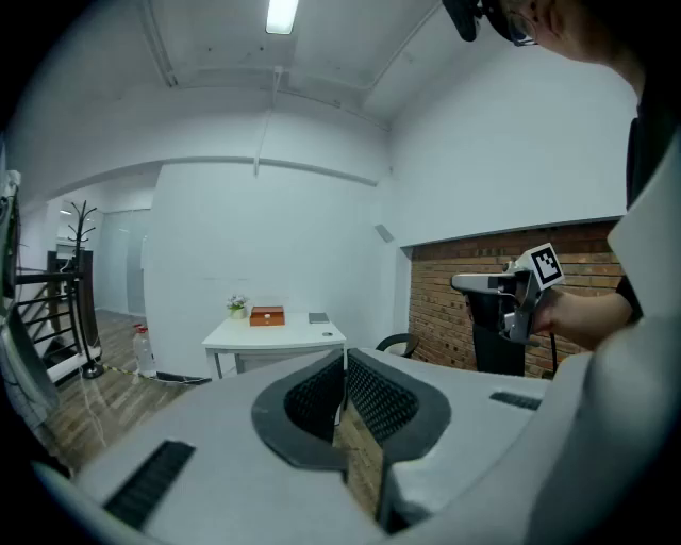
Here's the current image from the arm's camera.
Let me know the depth of the spot at pixel [433, 292]. Use cm. Round it. Say it as you would aloud.
one hundred thirty-nine centimetres
How far is the spot at pixel [317, 315] to the spot at pixel [291, 299], in cm? Round it. Say it as you would aloud.
twenty-nine centimetres
Give the pixel coordinates of a desk. If it isn't there, say "unknown".
[271, 333]
